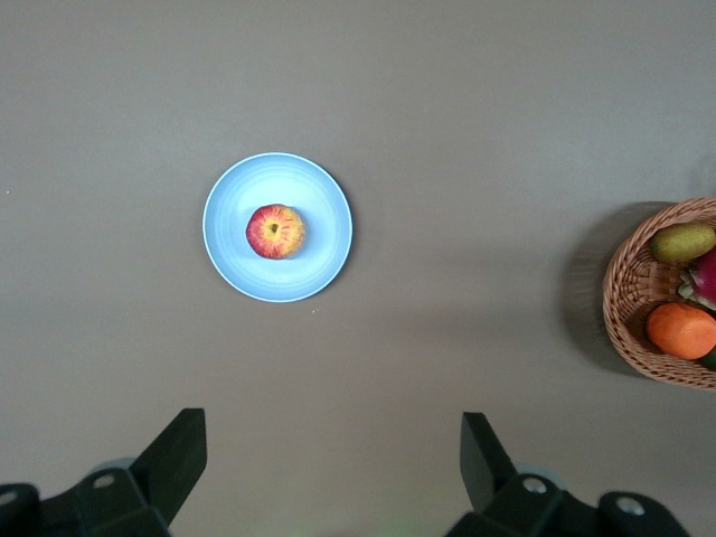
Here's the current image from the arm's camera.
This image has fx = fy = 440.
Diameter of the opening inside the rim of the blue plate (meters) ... 0.185
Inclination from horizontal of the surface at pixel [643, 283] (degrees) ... 2
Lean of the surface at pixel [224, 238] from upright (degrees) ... 69
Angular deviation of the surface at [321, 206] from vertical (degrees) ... 81
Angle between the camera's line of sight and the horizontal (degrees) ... 81
